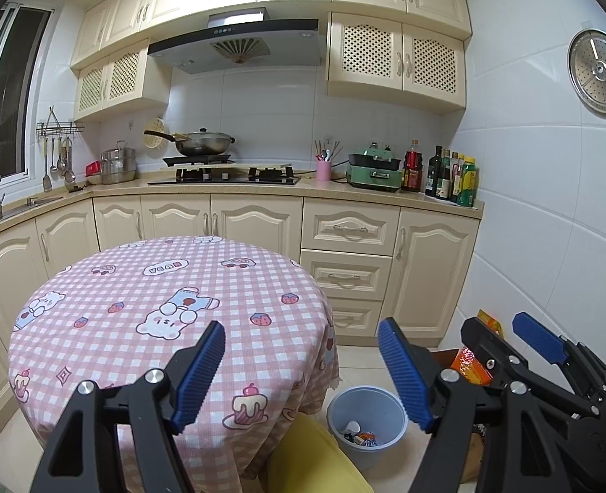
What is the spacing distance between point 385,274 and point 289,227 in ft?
1.540

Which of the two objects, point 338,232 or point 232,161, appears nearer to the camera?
point 338,232

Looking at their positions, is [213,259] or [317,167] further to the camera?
[317,167]

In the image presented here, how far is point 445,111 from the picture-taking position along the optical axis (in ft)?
3.993

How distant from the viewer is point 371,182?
110.1 cm

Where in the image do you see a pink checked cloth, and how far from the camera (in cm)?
(138,311), 31.1 cm

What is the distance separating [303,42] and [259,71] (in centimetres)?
45.7

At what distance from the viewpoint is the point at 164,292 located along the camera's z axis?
0.369m

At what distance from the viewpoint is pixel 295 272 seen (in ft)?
1.541

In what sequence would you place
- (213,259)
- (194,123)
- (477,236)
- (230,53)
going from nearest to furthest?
(213,259), (477,236), (230,53), (194,123)

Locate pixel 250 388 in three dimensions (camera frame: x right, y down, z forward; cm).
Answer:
(-5.0, 13.6, 21.8)

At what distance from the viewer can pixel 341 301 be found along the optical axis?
3.847 ft

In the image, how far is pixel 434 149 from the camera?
1408mm

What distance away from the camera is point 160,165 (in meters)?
1.573

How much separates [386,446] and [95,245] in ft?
5.471

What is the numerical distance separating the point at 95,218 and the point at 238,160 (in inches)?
37.88

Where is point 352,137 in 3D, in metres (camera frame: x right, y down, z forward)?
(0.295, -0.653, 1.440)

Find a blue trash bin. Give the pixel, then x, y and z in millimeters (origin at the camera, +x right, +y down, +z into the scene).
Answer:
(365, 425), at (228, 645, 753)

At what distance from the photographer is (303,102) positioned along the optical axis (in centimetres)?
139.5
